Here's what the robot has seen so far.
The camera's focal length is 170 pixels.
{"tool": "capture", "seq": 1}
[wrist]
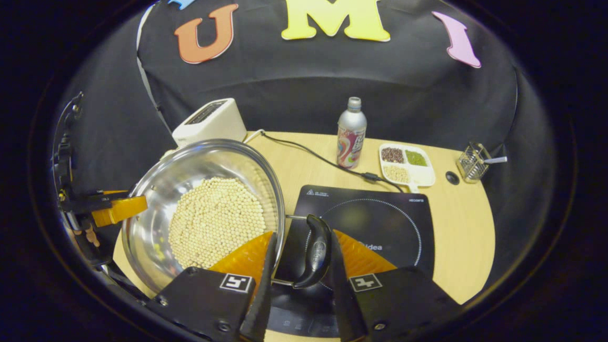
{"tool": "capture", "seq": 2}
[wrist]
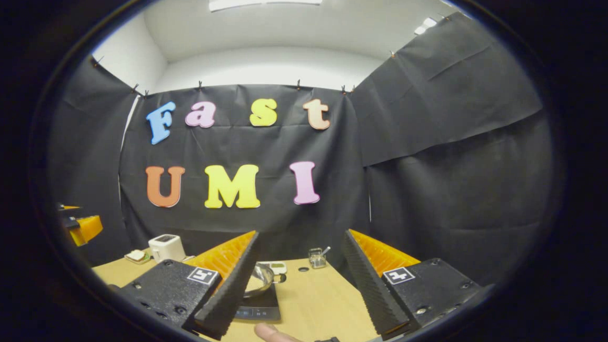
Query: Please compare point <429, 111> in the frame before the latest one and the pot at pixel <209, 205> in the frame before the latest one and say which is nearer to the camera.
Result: The pot at pixel <209, 205> in the frame before the latest one.
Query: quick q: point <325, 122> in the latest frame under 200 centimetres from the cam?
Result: Yep.
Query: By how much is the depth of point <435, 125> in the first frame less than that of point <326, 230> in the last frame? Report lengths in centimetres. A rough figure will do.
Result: 55 centimetres.
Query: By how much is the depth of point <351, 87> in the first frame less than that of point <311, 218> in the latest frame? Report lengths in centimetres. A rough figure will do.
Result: 57 centimetres.
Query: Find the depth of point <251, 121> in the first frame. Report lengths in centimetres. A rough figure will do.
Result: Roughly 70 centimetres.
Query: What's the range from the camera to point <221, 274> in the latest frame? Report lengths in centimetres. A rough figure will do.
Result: Roughly 8 centimetres.
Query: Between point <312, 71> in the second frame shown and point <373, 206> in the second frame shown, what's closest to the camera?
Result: Point <373, 206> in the second frame shown.
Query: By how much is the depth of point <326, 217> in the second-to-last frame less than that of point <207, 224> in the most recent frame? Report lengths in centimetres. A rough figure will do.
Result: 63 centimetres.
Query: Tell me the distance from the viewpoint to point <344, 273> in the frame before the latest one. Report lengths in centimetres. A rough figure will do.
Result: Roughly 8 centimetres.
